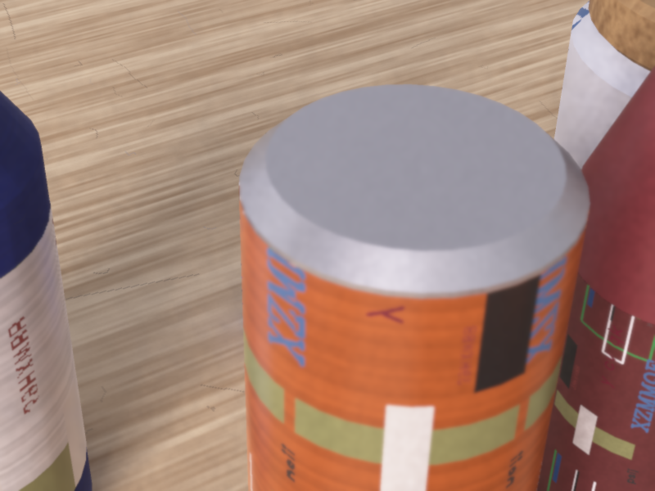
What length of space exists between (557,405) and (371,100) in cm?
9.4

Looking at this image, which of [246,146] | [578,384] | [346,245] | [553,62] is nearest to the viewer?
[346,245]

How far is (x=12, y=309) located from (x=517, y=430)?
0.11 metres

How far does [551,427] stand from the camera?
0.852 ft

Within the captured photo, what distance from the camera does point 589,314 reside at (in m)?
0.23

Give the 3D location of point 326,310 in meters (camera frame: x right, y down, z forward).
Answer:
(0.000, 0.009, 0.168)

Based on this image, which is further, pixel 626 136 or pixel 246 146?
pixel 246 146

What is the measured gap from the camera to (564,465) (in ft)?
0.85

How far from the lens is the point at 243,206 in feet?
0.58

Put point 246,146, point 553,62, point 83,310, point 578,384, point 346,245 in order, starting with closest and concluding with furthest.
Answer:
1. point 346,245
2. point 578,384
3. point 83,310
4. point 246,146
5. point 553,62

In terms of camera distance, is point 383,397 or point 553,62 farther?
point 553,62

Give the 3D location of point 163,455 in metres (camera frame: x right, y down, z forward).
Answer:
(-0.043, 0.054, 0.310)

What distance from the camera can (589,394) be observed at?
24.2 cm

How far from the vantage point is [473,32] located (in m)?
0.50

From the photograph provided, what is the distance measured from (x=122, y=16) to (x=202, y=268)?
0.577ft

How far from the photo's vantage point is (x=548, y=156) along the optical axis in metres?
0.18

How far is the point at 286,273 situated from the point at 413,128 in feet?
0.11

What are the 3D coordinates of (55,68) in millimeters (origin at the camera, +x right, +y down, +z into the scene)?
(-107, -70, 470)

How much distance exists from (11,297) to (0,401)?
0.02 metres

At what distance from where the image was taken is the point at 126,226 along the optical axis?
15.31 inches

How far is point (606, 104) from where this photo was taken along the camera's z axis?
0.930 feet

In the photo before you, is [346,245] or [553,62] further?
[553,62]

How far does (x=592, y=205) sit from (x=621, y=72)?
0.216ft
